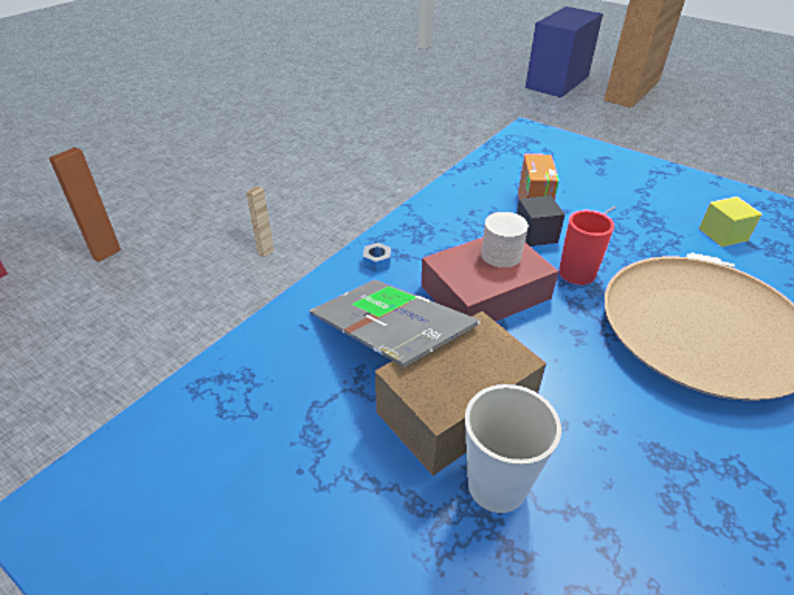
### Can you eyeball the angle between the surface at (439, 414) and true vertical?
about 90°

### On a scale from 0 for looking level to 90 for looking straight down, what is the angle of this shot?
about 42°

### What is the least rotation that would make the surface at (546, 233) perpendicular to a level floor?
about 0°

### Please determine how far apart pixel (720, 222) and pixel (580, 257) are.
about 219 millimeters

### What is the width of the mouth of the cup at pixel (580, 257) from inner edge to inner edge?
about 42 millimeters

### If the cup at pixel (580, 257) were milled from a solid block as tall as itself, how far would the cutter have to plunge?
about 64 millimeters

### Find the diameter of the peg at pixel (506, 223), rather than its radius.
about 45 millimeters

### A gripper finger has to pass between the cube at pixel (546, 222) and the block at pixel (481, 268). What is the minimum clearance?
about 36 millimeters

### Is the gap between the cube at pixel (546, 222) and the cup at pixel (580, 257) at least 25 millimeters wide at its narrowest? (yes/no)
yes

